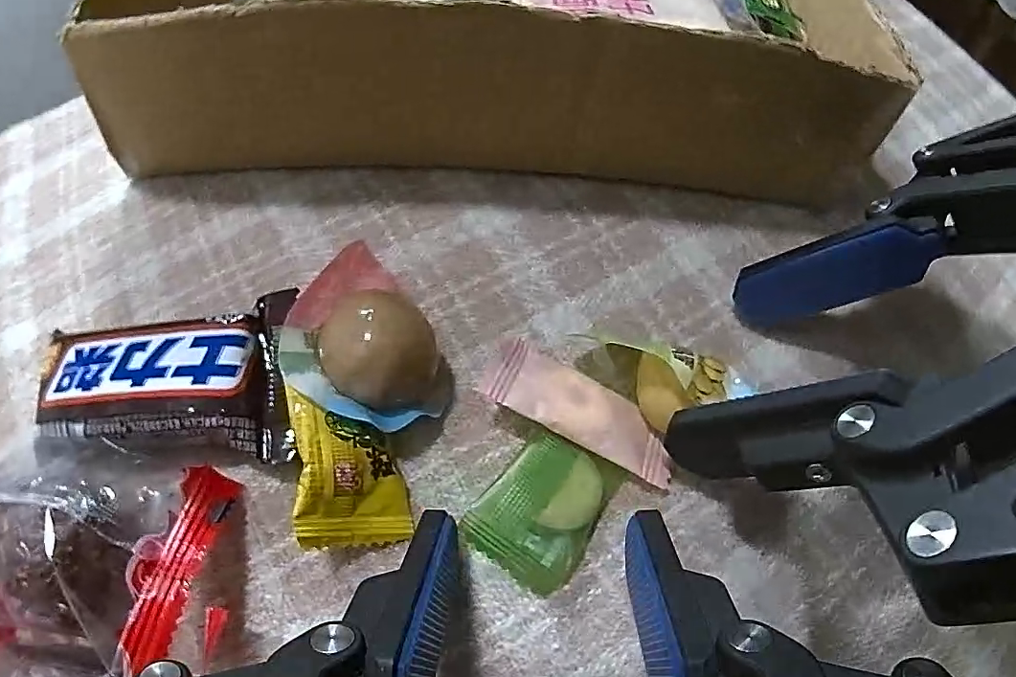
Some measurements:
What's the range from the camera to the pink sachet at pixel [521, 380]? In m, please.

Around 0.138 meters.

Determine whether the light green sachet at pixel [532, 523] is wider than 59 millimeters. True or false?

False

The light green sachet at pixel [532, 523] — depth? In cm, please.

About 12.5 centimeters from the camera.

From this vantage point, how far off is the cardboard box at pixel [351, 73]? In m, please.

Around 0.127 meters.

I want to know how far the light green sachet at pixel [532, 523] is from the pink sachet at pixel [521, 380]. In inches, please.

Approximately 1.3 inches.

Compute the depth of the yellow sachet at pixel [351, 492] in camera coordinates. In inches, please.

Around 4.5 inches.

